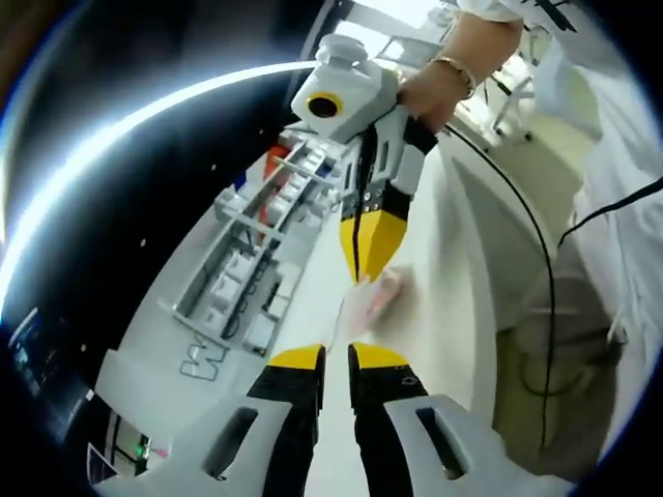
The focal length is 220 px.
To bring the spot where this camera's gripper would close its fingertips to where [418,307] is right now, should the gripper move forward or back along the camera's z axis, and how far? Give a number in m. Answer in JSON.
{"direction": "forward", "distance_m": 0.027}

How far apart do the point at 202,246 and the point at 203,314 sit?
1.087 m

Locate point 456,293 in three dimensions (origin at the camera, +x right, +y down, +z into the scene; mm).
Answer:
(75, 28, 119)

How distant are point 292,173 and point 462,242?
4282 millimetres

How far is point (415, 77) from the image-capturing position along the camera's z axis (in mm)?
149

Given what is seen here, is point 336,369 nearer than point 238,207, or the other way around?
point 336,369

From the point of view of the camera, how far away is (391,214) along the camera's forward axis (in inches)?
5.53

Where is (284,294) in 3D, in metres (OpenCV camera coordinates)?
(-0.638, 0.578, 2.675)

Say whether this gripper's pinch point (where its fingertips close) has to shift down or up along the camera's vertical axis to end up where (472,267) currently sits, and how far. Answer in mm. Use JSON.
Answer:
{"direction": "up", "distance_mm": 39}

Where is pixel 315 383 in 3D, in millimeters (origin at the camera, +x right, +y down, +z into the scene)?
(-7, 51, 72)

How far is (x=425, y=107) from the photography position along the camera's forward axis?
15.4 cm

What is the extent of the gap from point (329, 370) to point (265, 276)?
309.5 cm

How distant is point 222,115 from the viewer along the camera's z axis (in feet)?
8.276

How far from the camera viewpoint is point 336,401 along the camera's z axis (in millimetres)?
192

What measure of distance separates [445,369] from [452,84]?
0.238 m

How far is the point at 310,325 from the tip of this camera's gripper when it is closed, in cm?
39.2

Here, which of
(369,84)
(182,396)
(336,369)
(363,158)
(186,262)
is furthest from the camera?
(186,262)

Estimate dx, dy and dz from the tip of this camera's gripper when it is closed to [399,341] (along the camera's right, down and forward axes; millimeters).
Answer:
(51, 20, 27)

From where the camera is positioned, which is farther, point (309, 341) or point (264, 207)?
point (264, 207)

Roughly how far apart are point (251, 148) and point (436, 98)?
4.535 m

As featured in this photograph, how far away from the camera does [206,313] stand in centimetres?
214.5

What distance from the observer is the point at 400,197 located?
0.461ft

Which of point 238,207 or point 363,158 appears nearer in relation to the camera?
point 363,158

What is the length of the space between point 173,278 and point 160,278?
229mm

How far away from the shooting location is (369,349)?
99mm

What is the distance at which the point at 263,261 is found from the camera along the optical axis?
314.8 cm

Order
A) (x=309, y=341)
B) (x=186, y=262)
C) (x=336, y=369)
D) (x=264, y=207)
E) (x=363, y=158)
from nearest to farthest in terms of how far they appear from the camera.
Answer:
(x=363, y=158)
(x=336, y=369)
(x=309, y=341)
(x=186, y=262)
(x=264, y=207)
